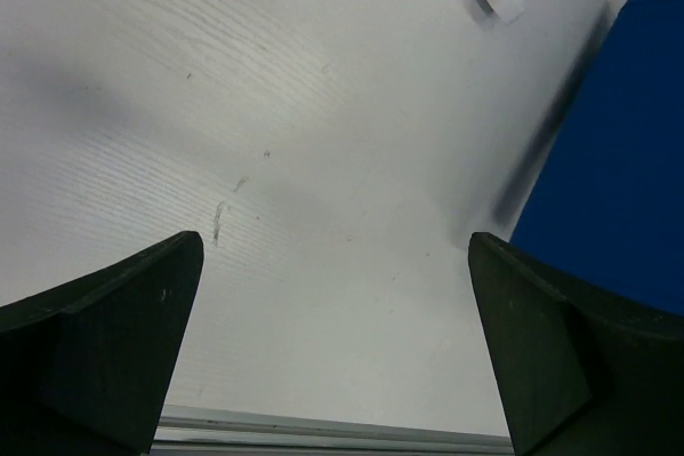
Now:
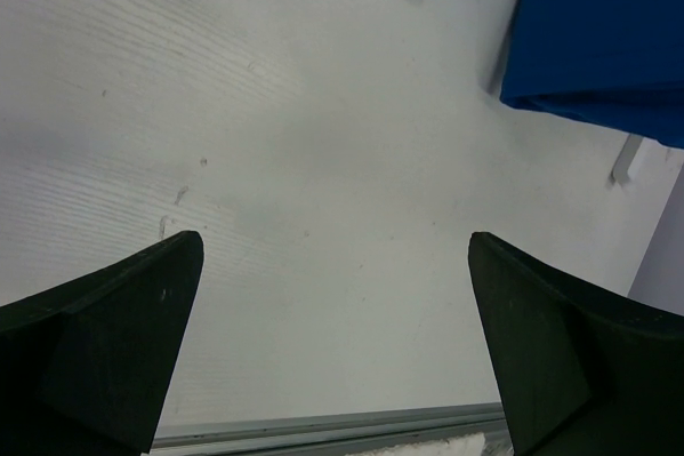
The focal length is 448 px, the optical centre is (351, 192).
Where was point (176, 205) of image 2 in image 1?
[234, 192]
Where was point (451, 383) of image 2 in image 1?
[459, 409]
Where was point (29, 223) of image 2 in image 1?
[100, 190]
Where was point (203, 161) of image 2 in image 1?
[266, 154]
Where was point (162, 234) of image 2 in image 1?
[216, 220]
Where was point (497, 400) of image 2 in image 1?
[500, 434]
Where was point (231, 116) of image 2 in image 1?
[299, 114]
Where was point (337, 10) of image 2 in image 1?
[413, 26]
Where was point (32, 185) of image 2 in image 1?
[110, 154]
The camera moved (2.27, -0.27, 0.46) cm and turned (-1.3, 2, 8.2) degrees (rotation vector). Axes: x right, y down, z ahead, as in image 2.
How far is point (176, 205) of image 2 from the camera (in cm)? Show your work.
In image 1: (234, 192)
Lens distortion: small
With the camera's turn undone = (234, 192) rotated by (1.3, -2, -8.2) degrees = (218, 200)
Disparity in x = 218 − 176 = 42 px
Pixels from centre = 218 − 351 = -133 px
Depth = (focal length × move right − pixels from centre × move ahead) / disparity = (448 × 2.27 − (-133) × 0.46) / 42 = (1016.96 − (-61.18)) / 42 = 1078.14 / 42 = 25.7 cm
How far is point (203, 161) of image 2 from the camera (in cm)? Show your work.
In image 1: (266, 154)
Lens distortion: small
With the camera's turn undone = (266, 154) rotated by (1.3, -2, -8.2) degrees = (244, 157)
Disparity in x = 244 − 203 = 41 px
Pixels from centre = 244 − 351 = -107 px
Depth = (focal length × move right − pixels from centre × move ahead) / disparity = (448 × 2.27 − (-107) × 0.46) / 41 = (1016.96 − (-49.22)) / 41 = 1066.18 / 41 = 26.0 cm
